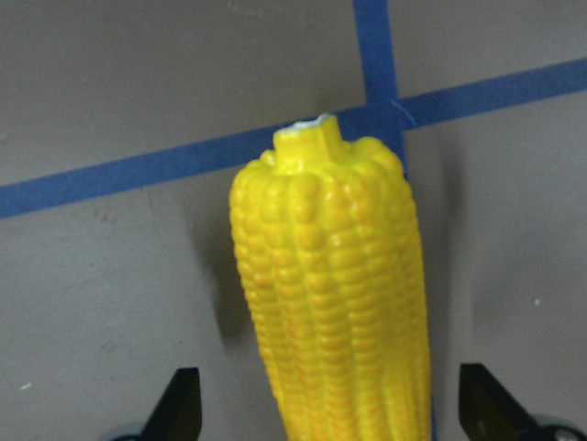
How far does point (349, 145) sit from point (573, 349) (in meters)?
0.14

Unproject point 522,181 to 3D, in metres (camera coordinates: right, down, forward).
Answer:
(0.078, -0.014, 0.145)

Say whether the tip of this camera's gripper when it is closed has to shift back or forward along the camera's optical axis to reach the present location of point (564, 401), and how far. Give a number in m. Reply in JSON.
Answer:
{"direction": "forward", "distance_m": 0.021}

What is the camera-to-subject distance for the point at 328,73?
12.8cm

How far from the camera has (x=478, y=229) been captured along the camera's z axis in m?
0.15

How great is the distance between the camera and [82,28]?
0.12m

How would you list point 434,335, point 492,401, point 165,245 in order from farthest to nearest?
point 434,335 > point 165,245 > point 492,401

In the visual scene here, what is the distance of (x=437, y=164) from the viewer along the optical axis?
141mm

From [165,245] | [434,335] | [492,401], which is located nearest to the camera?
[492,401]

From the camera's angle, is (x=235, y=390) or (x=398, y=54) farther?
(x=235, y=390)

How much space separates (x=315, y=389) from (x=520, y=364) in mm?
105

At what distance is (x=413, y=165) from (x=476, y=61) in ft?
0.12

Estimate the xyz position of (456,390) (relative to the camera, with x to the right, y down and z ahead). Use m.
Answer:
(0.066, 0.069, 0.175)

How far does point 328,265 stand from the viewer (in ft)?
0.33

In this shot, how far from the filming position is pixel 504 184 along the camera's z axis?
0.475 feet

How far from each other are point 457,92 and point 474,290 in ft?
0.24

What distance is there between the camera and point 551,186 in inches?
5.77

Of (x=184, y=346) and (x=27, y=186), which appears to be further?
(x=184, y=346)

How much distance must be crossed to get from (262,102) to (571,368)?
164mm

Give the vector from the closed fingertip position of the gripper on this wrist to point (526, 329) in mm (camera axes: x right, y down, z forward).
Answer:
(79, -16, 6)

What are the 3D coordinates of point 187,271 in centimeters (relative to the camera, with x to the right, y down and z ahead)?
(-3.7, 1.7, 14.7)

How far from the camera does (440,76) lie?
0.13m

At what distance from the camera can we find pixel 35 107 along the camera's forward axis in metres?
0.12

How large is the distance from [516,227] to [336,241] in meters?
0.09

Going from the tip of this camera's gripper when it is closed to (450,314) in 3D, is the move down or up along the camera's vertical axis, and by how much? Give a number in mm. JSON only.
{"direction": "up", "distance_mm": 23}

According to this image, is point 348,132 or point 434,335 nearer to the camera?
point 348,132

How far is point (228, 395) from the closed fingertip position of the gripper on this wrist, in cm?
4.0
